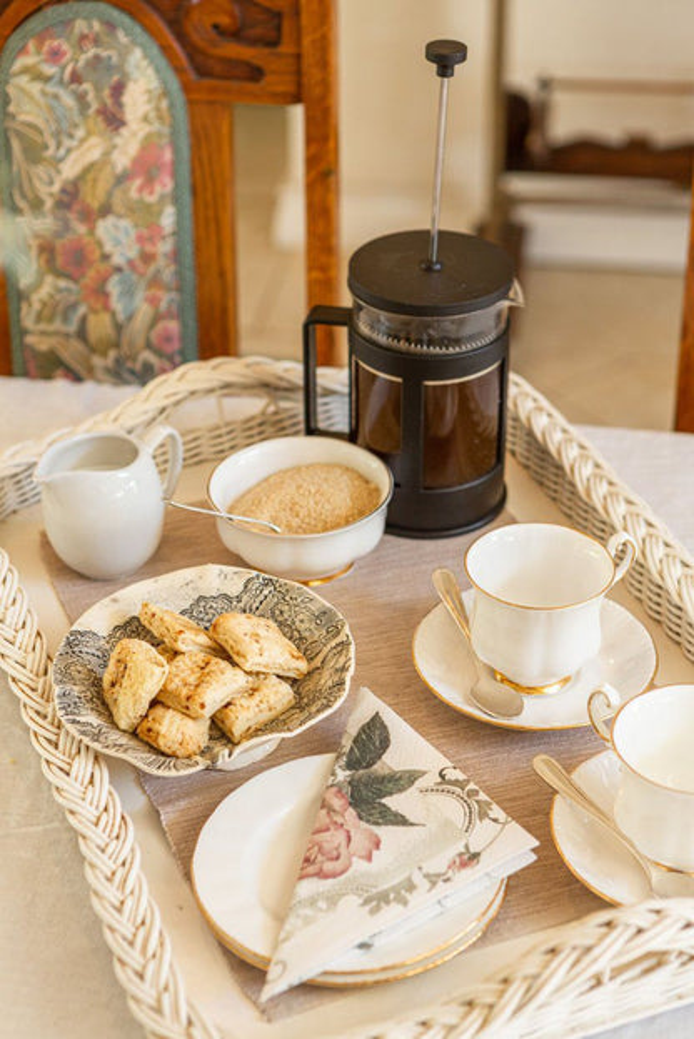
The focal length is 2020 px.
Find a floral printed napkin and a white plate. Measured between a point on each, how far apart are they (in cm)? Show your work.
Floral printed napkin: at (389, 846), depth ~ 109.1 cm
White plate: at (271, 871), depth ~ 109.3 cm
Gap in the image plane ~ 6.5 cm
Depth gap = 109.3 - 109.1 = 0.2 cm
Total distance = sqrt(gap in the image plane**2 + depth gap**2) = sqrt(6.5**2 + 0.2**2) = 6.5 cm
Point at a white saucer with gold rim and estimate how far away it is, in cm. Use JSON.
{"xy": [546, 709], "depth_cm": 120.4}
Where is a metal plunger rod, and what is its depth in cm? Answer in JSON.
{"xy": [444, 70], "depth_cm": 127.0}
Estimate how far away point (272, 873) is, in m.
1.091
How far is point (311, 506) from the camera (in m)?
1.336
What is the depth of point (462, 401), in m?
1.330
